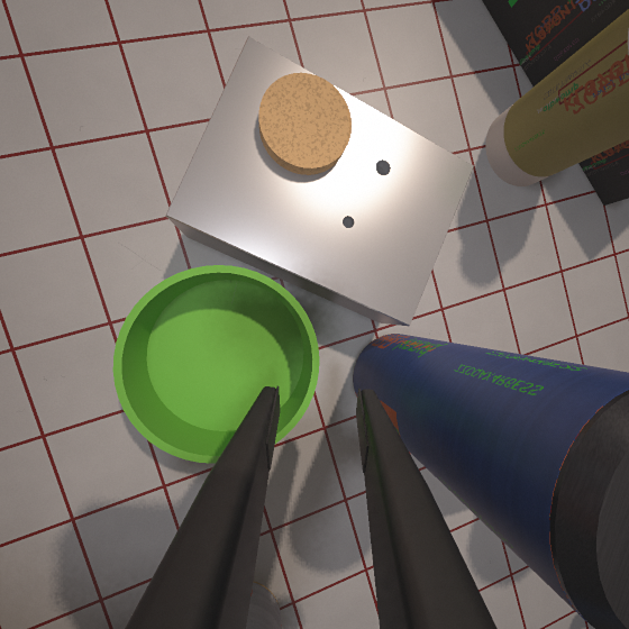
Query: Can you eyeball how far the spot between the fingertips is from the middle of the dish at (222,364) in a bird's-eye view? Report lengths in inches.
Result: 1.6 inches
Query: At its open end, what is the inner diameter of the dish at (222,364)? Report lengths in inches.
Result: 3.3 inches
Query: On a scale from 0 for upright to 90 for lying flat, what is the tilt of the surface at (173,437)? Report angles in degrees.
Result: 1°
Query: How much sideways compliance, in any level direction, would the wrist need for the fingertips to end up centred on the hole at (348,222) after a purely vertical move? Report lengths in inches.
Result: 3.1 inches
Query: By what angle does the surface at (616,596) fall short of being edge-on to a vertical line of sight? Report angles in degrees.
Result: 90°
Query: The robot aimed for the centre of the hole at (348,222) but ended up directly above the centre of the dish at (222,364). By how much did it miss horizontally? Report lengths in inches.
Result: 3.5 inches
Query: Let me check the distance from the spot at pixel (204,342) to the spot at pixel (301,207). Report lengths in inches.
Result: 3.4 inches
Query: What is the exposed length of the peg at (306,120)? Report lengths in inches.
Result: 0.3 inches
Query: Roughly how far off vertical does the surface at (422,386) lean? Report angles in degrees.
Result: 0°
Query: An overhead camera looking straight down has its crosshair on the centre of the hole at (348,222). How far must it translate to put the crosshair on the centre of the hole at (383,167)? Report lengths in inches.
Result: 1.2 inches
